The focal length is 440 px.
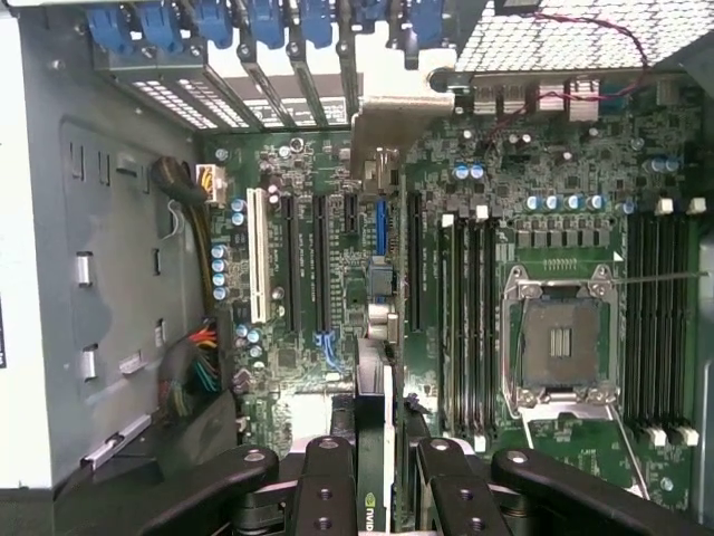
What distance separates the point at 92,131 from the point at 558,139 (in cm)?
26.2

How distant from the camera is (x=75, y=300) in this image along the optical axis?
0.169m

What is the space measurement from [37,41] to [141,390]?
152 mm

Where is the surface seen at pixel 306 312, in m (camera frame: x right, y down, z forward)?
(-0.033, 0.026, 0.293)

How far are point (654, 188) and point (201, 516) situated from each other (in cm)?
31.5

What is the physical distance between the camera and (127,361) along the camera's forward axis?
0.672 ft

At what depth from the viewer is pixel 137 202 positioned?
0.217 m

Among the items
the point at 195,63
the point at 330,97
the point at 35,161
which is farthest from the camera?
the point at 330,97

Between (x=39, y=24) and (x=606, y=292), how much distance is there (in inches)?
12.63

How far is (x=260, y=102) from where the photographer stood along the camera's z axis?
0.763 feet

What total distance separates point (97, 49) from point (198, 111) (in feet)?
0.206

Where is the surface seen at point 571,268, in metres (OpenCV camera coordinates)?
(0.141, -0.003, 0.286)

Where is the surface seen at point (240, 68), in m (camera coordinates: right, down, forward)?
(-0.050, -0.088, 0.188)

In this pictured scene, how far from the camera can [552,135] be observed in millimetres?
281

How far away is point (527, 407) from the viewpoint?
0.286 m

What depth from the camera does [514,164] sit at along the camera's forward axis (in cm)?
28.2

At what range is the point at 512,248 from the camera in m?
0.287

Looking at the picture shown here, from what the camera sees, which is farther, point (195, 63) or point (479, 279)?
point (479, 279)

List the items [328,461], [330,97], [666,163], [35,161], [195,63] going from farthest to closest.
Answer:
[666,163] > [330,97] > [195,63] > [35,161] > [328,461]

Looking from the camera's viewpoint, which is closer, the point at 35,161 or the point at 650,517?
the point at 650,517

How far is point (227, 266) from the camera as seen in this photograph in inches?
11.43

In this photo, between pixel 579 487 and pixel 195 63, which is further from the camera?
pixel 195 63

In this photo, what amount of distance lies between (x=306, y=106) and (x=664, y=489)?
340 mm
